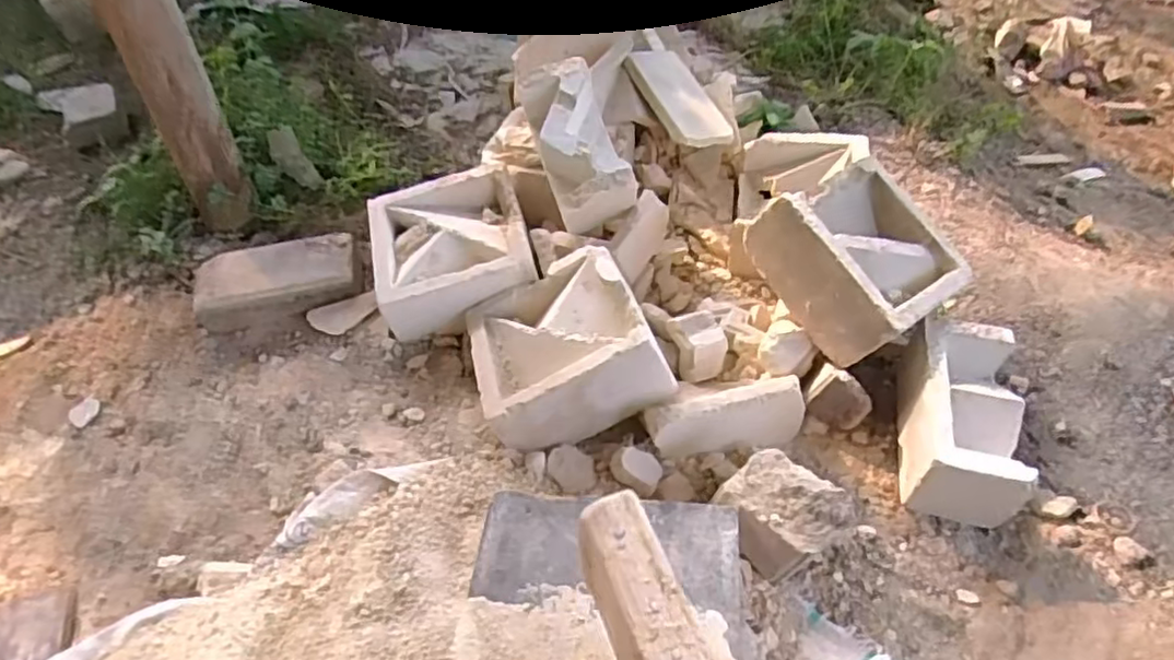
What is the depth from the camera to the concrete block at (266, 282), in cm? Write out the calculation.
Edges: (192, 300), (359, 266)
True size across the view ≈ 24.0 cm
Apparent size = √((359 − 192)² + (300 − 266)²) = 170 px
Focal length ≈ 710 px
Distance = focal length × true size ÷ apparent size = 710 × 24.0 ÷ 170 = 100.2 cm
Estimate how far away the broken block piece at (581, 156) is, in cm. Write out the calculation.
Edges: (553, 68), (609, 221)
True size across the view ≈ 22.1 cm
Apparent size = √((609 − 553)² + (221 − 68)²) = 163 px
Distance = focal length × true size ÷ apparent size = 710 × 22.1 ÷ 163 = 96.3 cm
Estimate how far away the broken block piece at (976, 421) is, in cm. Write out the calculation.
Edges: (971, 322), (970, 526)
True size across the view ≈ 22.5 cm
Apparent size = √((971 − 970)² + (526 − 322)²) = 204 px
Distance = focal length × true size ÷ apparent size = 710 × 22.5 ÷ 204 = 78.3 cm
